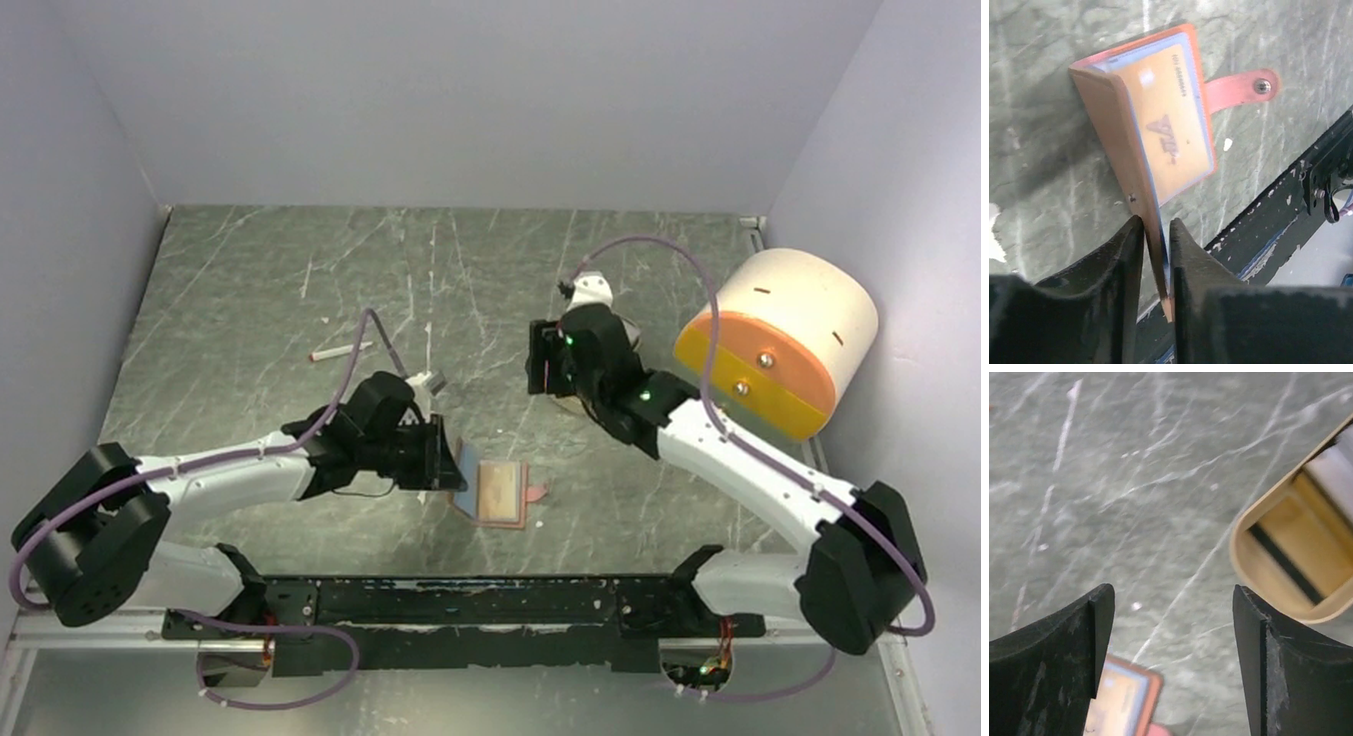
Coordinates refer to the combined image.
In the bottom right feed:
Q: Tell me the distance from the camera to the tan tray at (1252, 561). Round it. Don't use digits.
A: twenty-nine centimetres
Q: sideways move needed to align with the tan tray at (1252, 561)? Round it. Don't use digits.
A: right by six centimetres
